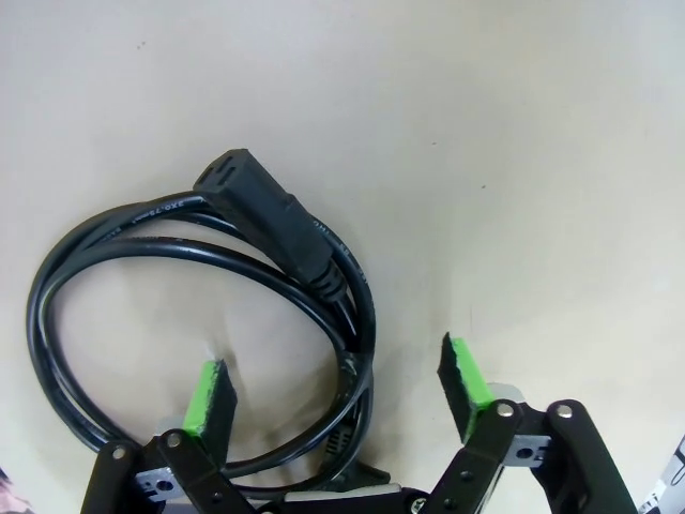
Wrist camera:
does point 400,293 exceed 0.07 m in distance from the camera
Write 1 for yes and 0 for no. 1
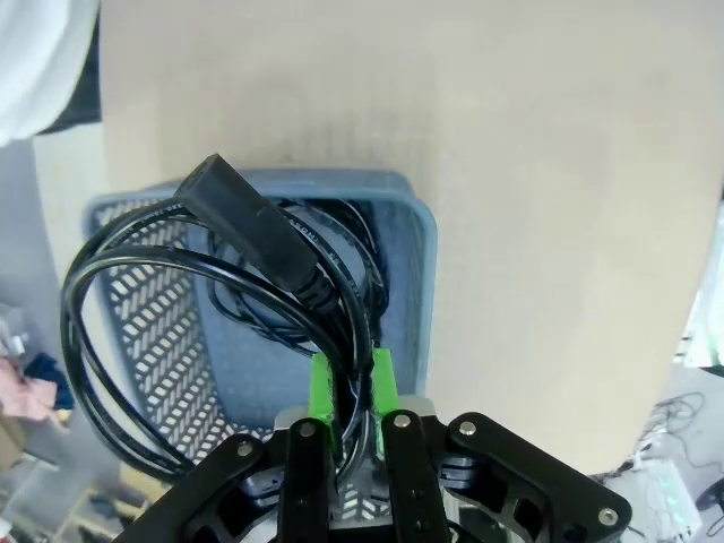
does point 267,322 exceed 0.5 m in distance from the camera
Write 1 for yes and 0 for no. 0
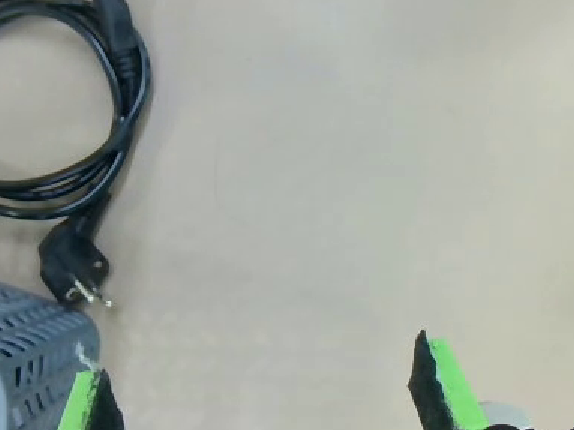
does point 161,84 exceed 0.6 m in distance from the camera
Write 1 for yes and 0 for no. 0
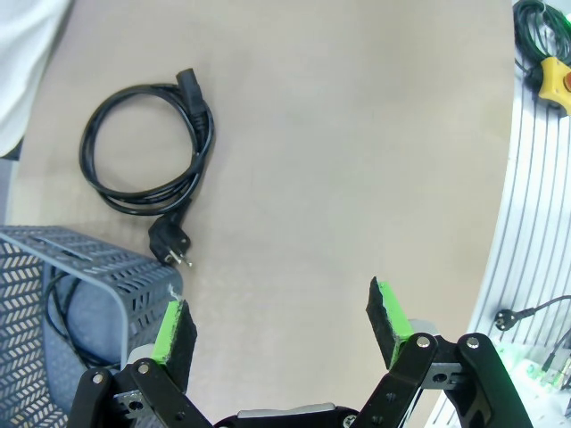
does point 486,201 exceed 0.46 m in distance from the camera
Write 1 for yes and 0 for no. 0
